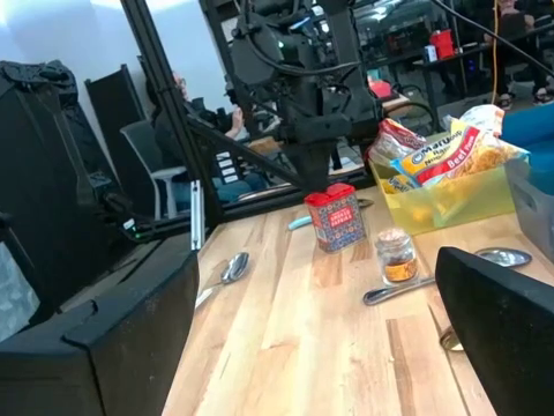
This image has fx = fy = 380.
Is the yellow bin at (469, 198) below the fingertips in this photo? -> No
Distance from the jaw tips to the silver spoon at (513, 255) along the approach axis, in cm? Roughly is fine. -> 26 cm
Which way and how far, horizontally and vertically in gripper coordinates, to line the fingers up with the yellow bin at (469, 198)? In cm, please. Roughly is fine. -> Right: 22 cm and down: 11 cm
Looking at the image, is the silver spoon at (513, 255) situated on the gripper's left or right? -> Right
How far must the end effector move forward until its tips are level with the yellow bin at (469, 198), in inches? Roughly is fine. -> 14 in
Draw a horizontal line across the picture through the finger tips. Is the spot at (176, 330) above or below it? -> Below
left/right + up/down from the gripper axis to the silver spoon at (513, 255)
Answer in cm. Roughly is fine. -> Right: 23 cm and down: 14 cm
